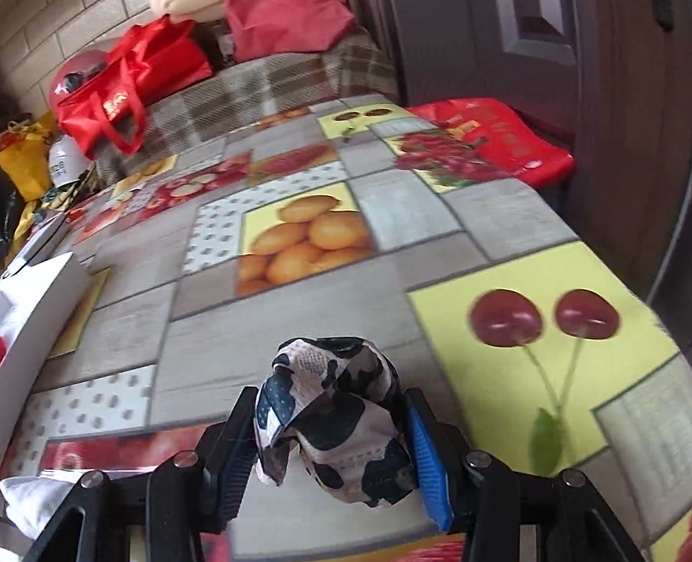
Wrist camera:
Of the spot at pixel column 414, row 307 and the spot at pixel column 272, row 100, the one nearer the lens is the spot at pixel column 414, row 307.
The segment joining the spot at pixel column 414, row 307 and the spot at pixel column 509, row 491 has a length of 12.1cm.
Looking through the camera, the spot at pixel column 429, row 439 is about 8.4cm away.
